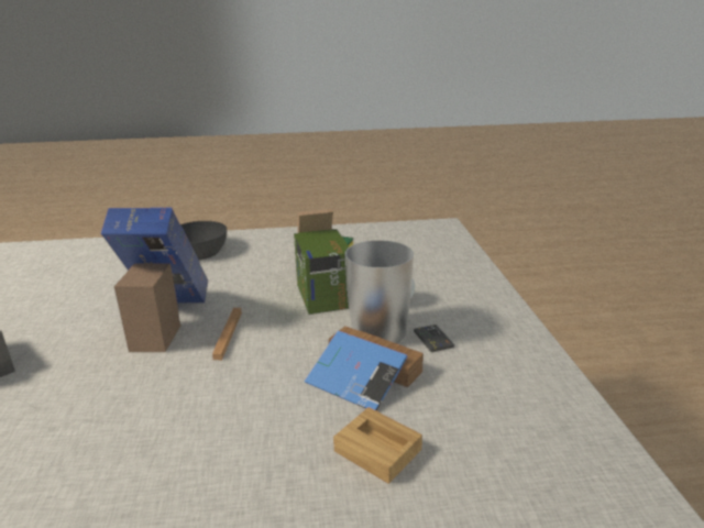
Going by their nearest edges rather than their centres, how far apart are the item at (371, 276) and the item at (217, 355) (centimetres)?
17.5 centimeters
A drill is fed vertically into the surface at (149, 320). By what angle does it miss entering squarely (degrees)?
90 deg
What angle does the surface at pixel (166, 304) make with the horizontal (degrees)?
90 deg
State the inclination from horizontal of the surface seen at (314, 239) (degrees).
0 deg
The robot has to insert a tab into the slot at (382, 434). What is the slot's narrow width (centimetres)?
2.0 centimeters
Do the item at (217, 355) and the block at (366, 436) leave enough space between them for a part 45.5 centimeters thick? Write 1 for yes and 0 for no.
0
